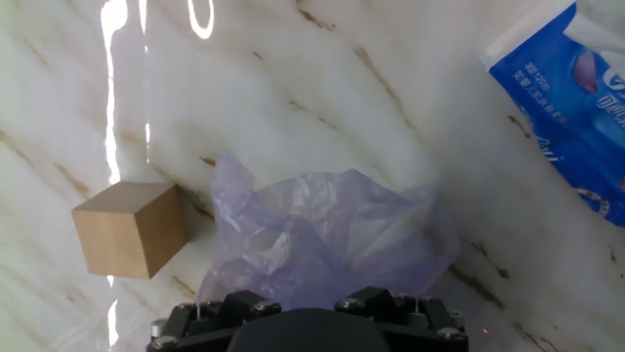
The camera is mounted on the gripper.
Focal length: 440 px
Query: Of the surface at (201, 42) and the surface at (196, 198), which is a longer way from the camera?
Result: The surface at (196, 198)
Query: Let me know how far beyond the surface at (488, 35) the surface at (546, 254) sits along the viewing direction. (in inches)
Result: 1.9 inches
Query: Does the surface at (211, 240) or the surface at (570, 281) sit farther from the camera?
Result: The surface at (211, 240)
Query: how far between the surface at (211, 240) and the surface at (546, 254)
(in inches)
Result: 10.8 inches
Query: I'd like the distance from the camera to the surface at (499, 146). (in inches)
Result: 12.2 inches
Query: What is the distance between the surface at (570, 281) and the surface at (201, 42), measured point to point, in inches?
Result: 13.0 inches
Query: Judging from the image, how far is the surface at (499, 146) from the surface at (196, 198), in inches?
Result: 9.7 inches
